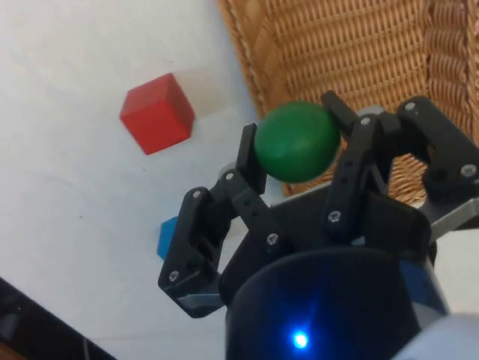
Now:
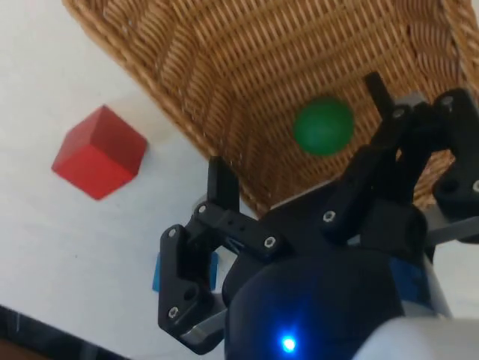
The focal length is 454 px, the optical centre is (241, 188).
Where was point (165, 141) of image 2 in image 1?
[209, 116]
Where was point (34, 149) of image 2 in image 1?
[88, 102]
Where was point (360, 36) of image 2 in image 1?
[394, 56]
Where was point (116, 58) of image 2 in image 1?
[229, 25]
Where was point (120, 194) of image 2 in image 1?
[149, 160]
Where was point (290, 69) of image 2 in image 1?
[333, 73]
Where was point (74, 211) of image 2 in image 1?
[100, 169]
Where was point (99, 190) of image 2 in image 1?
[152, 145]
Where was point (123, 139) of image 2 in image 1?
[182, 104]
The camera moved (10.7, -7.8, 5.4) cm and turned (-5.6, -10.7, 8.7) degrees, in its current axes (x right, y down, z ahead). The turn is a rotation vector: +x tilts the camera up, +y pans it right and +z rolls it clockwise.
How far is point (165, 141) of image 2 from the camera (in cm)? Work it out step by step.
Same point in image 1: (209, 116)
Lens distortion: small
Without the rotation = (209, 116) rotated by (5.6, 10.7, -8.7) degrees = (280, 69)
Parallax in x = 280 − 165 = 115 px
Pixels from centre = 280 − 241 = 39 px
Depth = (focal length × move right − pixels from centre × move ahead) ÷ parallax = (454 × 10.7 − 39 × 5.4) ÷ 115 = (4857.8 − 210.6) ÷ 115 = 4647.2 ÷ 115 = 40.4 cm
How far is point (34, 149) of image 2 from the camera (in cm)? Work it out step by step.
Same point in image 1: (88, 102)
Lens distortion: small
Without the rotation = (88, 102) rotated by (5.6, 10.7, -8.7) degrees = (161, 78)
Parallax in x = 161 − 34 = 127 px
Pixels from centre = 161 − 241 = -80 px
Depth = (focal length × move right − pixels from centre × move ahead) ÷ parallax = (454 × 10.7 − (-80) × 5.4) ÷ 127 = (4857.8 − (-432)) ÷ 127 = 5289.8 ÷ 127 = 41.7 cm
